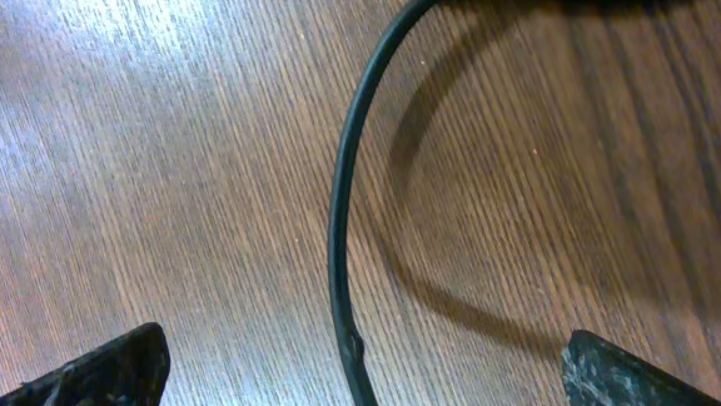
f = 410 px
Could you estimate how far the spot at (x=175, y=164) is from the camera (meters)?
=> Maybe 0.150 m.
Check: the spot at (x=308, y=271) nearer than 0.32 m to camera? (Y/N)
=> Y
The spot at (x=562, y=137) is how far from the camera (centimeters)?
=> 11.7 cm.
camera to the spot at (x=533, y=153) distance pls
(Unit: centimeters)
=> Roughly 11.9 cm from the viewpoint.
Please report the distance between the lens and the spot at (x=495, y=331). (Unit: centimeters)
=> I'd estimate 12.3 cm.
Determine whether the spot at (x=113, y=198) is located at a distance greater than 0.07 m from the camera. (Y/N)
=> Y
